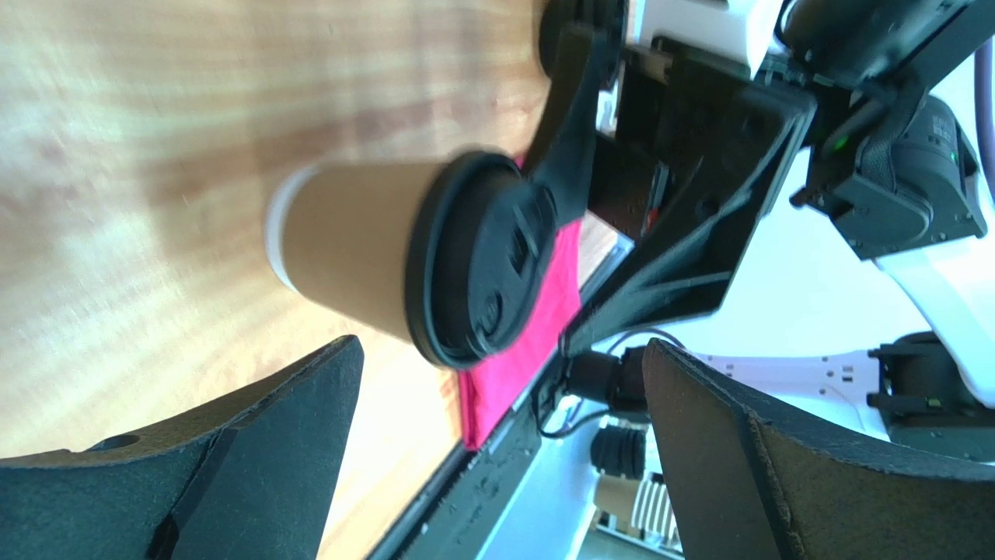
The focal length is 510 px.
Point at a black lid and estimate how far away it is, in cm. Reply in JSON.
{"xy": [485, 224], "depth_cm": 17.6}
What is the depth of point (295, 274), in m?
0.217
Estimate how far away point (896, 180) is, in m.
0.249
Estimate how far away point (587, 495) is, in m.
0.957
